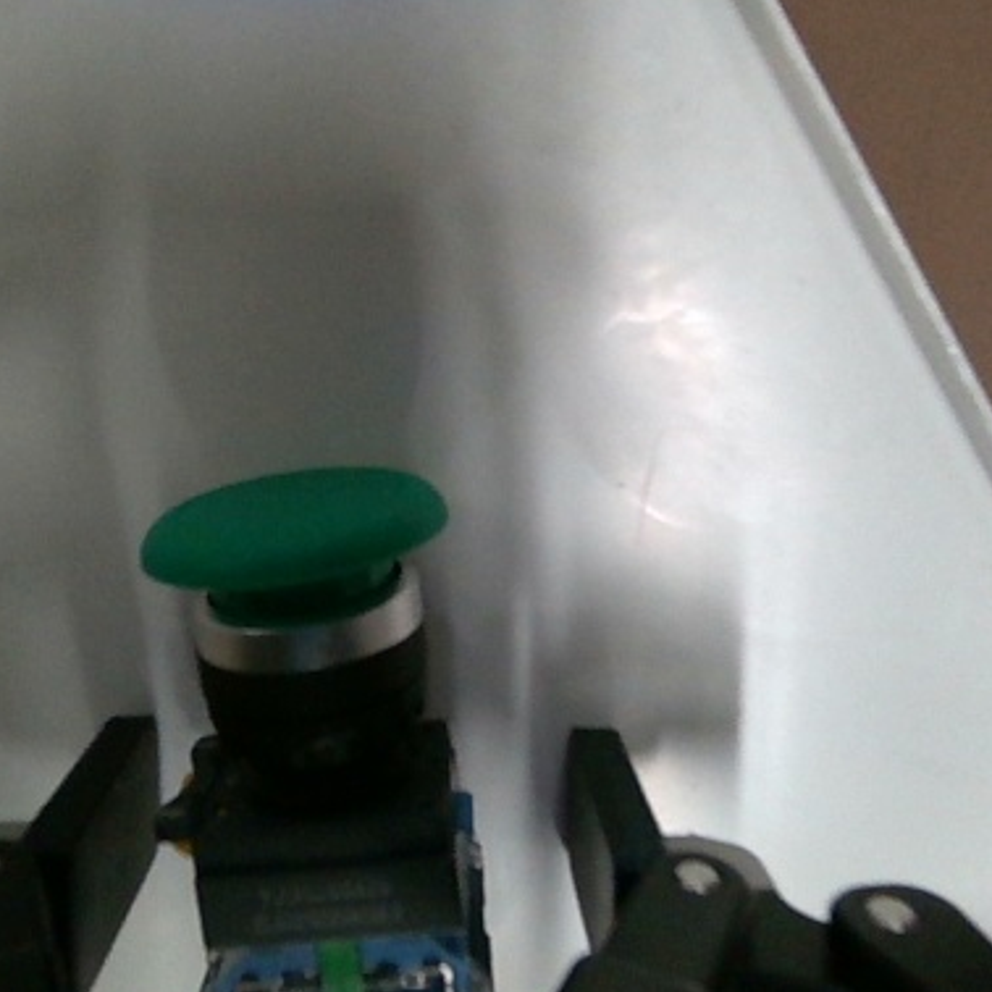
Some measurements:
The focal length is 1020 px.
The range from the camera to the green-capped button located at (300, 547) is 12.2cm.
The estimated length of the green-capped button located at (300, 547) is 3.7cm.
